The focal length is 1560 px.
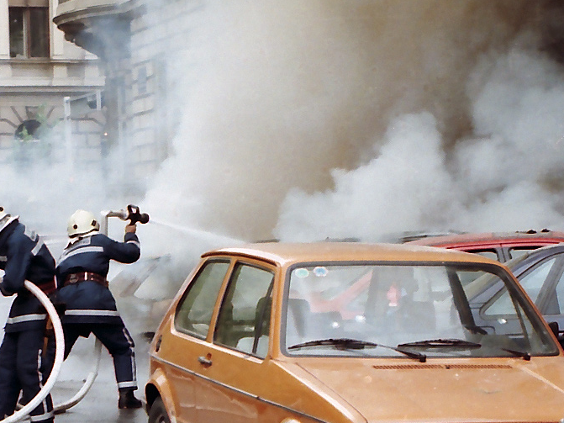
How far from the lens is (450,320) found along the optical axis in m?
7.11

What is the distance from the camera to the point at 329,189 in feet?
70.1

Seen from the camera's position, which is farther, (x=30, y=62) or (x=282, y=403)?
(x=30, y=62)

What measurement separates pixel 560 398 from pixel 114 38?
2080 cm

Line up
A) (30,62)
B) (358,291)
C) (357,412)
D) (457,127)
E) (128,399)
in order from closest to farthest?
(357,412) < (358,291) < (128,399) < (457,127) < (30,62)

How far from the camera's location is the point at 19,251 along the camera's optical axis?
34.0 feet

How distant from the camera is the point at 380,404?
20.3 ft

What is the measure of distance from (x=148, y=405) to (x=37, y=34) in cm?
3428

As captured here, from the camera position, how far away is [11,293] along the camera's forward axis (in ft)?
34.4

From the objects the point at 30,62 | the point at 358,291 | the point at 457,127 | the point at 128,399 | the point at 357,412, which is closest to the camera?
the point at 357,412

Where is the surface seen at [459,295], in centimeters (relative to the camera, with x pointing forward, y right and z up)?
(721, 82, -39)

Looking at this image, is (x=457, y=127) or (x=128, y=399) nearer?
(x=128, y=399)

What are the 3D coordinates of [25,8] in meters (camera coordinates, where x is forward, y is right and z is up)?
(41.69, -6.88, 5.43)

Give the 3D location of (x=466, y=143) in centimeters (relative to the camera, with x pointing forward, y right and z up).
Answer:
(1994, 237, 87)

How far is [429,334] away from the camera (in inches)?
277

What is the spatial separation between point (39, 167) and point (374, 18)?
1400 cm

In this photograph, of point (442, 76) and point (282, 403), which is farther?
point (442, 76)

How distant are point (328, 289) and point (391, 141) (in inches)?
524

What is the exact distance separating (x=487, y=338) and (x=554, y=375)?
415mm

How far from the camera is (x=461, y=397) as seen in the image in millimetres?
6358

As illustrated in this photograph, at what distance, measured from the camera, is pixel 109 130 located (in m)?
28.2

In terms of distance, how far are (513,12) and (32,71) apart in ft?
75.4

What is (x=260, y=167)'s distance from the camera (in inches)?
862
